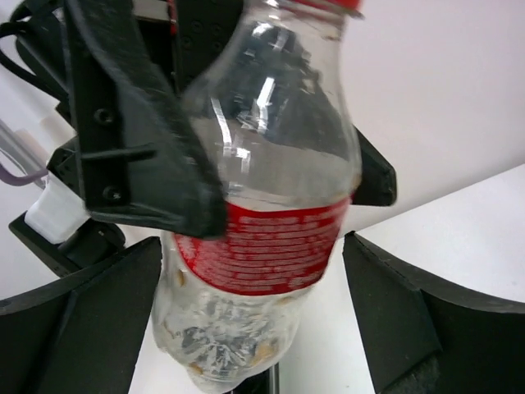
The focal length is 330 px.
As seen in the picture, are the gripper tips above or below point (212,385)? above
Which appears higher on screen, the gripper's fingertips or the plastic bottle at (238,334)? the gripper's fingertips
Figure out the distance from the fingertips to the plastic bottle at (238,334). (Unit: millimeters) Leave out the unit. 44
